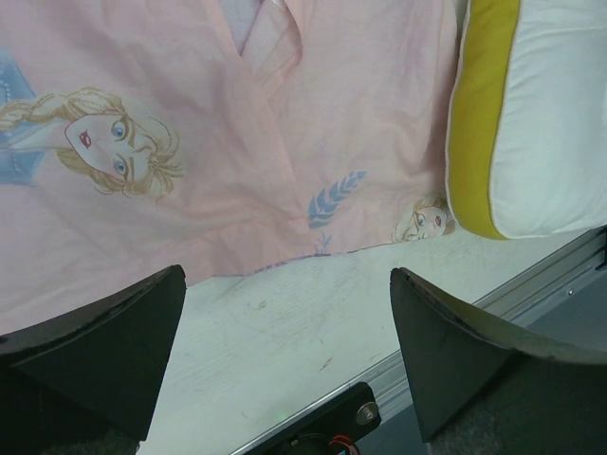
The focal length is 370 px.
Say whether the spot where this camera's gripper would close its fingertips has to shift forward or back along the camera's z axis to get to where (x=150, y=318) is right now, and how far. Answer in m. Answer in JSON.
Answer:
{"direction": "back", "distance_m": 0.034}

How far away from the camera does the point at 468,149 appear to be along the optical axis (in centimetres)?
30.7

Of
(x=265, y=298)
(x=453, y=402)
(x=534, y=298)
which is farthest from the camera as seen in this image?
(x=534, y=298)

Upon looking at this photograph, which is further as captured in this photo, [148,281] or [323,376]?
[323,376]

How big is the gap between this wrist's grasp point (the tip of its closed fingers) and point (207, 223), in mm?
148

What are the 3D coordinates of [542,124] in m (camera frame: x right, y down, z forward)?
(0.193, -0.086, 0.294)

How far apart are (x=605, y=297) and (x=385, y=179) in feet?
1.597

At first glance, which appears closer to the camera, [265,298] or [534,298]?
[265,298]

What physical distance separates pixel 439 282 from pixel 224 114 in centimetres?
29.6

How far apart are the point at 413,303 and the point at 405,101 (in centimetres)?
24.8

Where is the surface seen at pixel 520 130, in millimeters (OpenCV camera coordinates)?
(171, -79, 289)

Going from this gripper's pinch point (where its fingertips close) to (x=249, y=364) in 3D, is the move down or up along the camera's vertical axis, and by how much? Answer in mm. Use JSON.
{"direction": "down", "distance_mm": 106}

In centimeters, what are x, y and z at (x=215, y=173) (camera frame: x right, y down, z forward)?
(-6.1, -4.1, 26.6)

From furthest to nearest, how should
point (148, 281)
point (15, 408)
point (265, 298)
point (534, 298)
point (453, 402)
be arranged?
1. point (534, 298)
2. point (265, 298)
3. point (148, 281)
4. point (453, 402)
5. point (15, 408)

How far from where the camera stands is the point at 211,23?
0.805 feet

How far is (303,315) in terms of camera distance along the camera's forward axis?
1.160 feet

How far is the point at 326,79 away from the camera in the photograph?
0.287 m

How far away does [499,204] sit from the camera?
0.310m

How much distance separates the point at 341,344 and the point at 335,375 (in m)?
0.038

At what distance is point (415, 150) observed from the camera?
0.340 metres

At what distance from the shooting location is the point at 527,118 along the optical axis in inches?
11.32

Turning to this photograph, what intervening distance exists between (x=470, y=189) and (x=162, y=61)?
0.260m

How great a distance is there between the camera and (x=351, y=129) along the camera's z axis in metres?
0.308

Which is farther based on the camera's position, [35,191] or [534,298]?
[534,298]

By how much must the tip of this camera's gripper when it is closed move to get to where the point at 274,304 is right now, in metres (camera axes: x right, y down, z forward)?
(-0.019, 0.049, 0.188)

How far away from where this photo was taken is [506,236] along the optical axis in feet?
1.106

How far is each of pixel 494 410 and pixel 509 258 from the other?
17.33 inches
